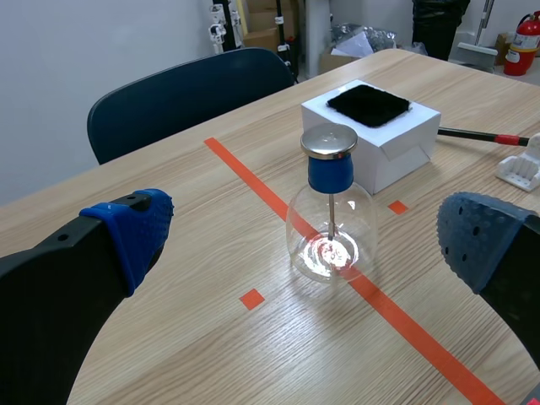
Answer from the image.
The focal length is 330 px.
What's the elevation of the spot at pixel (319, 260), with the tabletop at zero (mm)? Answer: Approx. 48 mm
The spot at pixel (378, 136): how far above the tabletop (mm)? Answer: Approx. 78 mm
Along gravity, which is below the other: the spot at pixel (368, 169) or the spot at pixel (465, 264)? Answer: The spot at pixel (368, 169)
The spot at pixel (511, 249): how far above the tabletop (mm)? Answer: Approx. 236 mm
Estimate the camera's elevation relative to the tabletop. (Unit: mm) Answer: Approx. 306 mm
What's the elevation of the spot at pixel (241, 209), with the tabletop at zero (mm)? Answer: Approx. 0 mm
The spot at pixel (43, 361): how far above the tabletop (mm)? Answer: Approx. 243 mm
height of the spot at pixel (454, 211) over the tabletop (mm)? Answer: Approx. 228 mm
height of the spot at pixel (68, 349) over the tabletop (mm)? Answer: Approx. 238 mm
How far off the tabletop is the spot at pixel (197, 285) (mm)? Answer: Approx. 0 mm
